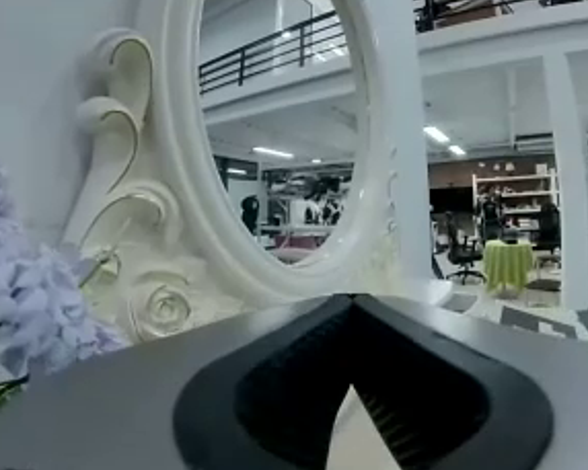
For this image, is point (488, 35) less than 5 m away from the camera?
yes

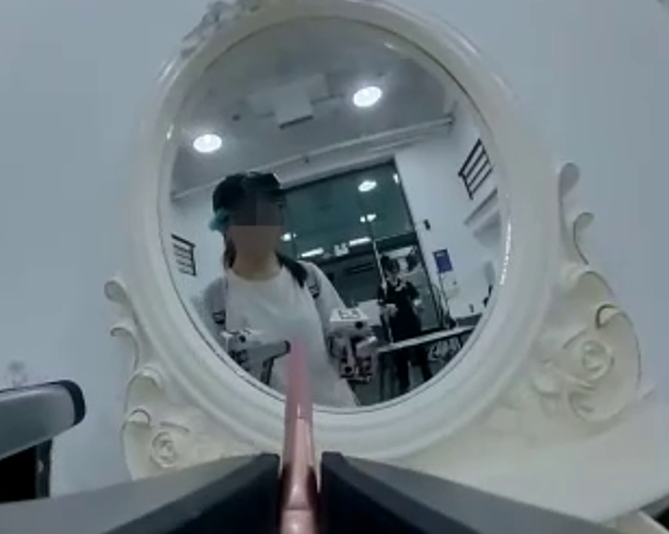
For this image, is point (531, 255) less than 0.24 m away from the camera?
no

